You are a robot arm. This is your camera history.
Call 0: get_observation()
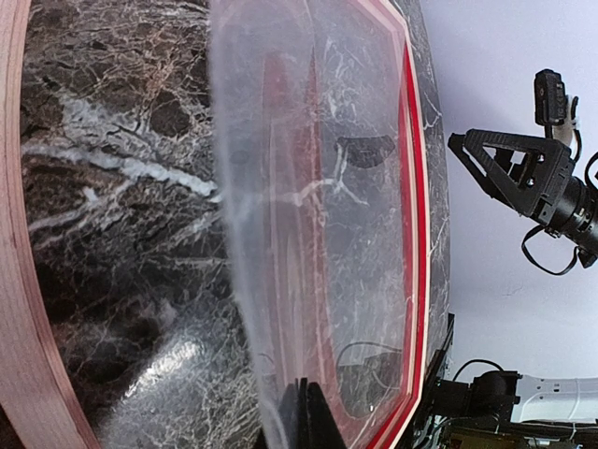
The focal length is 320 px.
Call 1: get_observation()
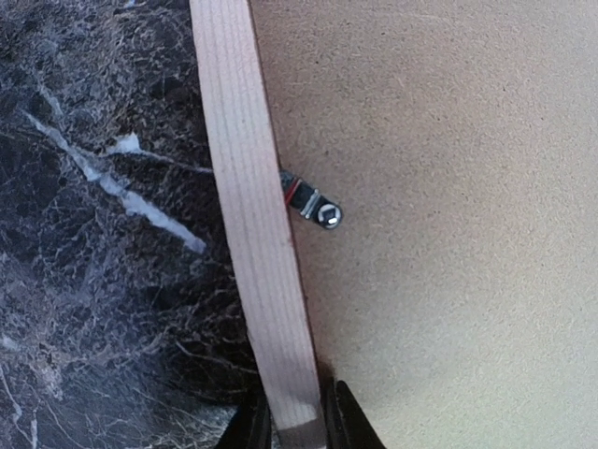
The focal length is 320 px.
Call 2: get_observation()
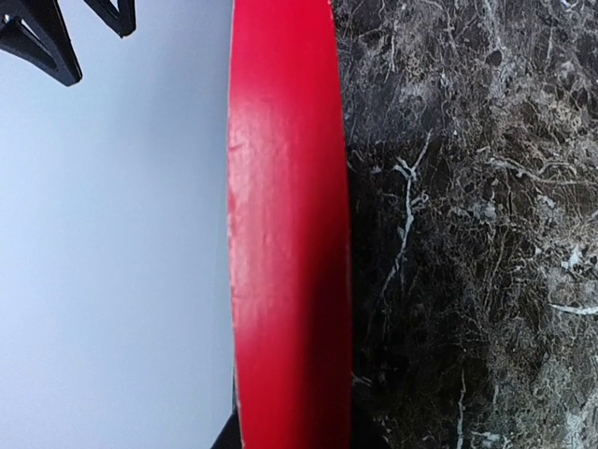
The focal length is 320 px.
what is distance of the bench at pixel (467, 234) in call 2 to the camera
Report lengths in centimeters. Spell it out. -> twenty-four centimetres
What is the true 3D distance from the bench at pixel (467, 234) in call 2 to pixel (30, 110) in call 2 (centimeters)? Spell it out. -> sixty-five centimetres
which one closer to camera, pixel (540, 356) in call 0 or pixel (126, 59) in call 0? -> pixel (126, 59) in call 0
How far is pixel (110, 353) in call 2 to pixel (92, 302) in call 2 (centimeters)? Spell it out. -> eleven centimetres
